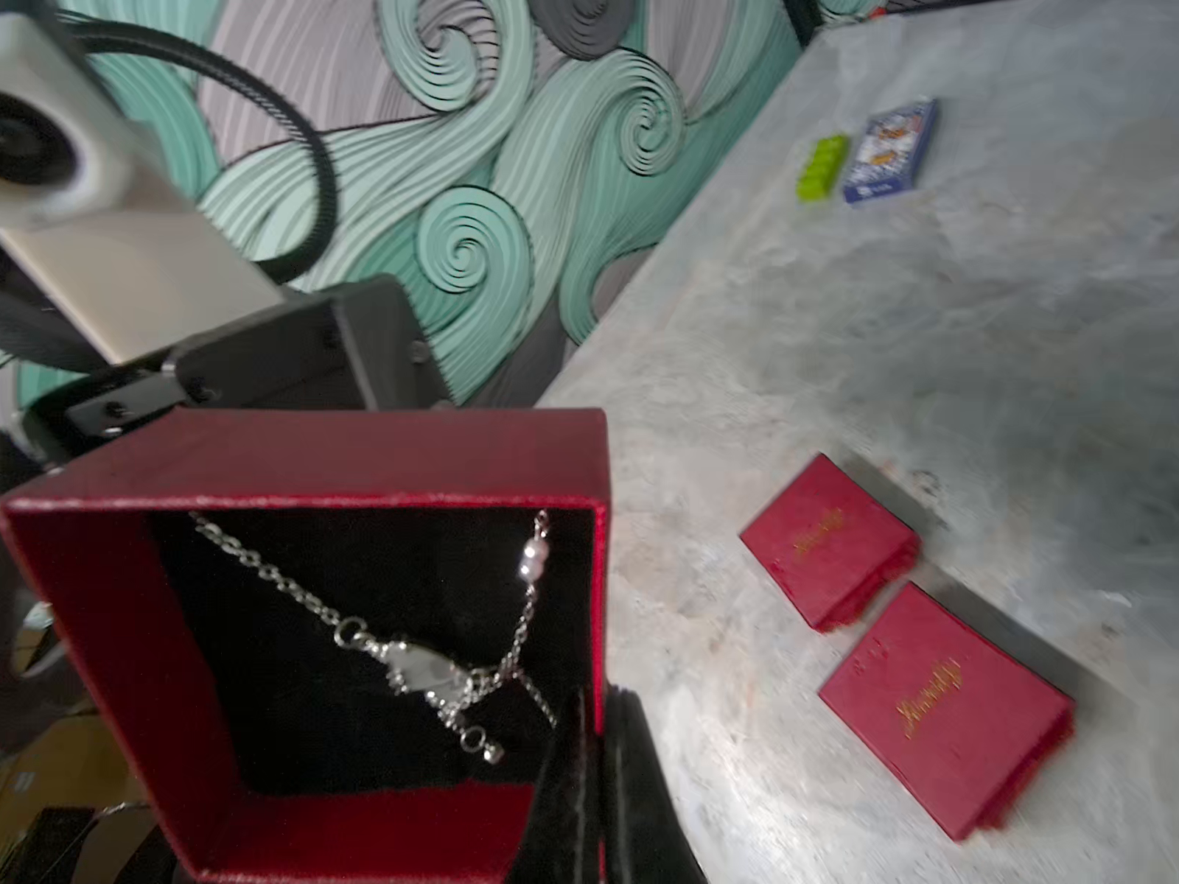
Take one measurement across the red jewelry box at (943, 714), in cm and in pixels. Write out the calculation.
Physical size ≈ 8.1 cm
Edge pixels: (895, 774), (997, 648)
Size in pixels = √((997 - 895)² + (774 - 648)²) = 162 px
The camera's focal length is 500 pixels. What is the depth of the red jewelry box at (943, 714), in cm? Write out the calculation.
Depth = focal length · physical size / size in pixels = 500 · 8.1 / 162 = 25.0 cm
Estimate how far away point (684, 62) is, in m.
0.673
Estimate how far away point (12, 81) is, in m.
0.112
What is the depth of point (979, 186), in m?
0.418
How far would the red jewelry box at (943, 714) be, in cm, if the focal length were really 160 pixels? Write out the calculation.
Depth = focal length · physical size / size in pixels = 160 · 8.1 / 162 = 8.0 cm
